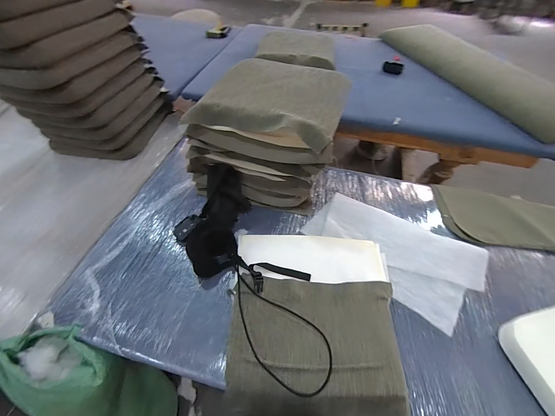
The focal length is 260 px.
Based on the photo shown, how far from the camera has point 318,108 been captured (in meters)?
0.776

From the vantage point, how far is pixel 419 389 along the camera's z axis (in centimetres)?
66.4

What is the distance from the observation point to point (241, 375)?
0.625m

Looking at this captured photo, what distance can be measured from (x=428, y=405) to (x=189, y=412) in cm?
96.7

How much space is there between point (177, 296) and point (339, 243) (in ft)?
1.780

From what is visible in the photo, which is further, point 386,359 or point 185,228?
point 185,228

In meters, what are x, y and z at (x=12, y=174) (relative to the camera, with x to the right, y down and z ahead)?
(-1.123, -0.142, 1.108)

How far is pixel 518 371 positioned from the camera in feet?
2.219

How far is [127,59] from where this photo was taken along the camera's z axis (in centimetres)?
105.0

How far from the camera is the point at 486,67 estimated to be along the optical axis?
1.237 metres

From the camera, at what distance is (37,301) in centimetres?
80.8

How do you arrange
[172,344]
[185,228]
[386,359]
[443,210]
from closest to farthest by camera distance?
[386,359] → [172,344] → [185,228] → [443,210]

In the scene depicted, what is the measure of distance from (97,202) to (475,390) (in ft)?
4.528

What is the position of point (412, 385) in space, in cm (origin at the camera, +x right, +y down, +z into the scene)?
(34.7, 45.6, 67.1)

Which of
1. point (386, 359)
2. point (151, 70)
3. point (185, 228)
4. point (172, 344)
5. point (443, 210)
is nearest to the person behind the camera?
point (386, 359)

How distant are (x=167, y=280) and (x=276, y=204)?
0.459 m

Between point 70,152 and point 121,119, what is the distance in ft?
0.994

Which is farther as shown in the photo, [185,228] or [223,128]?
[185,228]

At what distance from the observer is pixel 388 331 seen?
69.9 centimetres

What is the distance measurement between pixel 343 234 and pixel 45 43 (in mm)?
1169

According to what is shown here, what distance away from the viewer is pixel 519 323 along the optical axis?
28.84 inches

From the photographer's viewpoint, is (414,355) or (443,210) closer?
(414,355)

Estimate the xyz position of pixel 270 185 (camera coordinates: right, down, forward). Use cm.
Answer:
(-2.6, -8.3, 96.4)
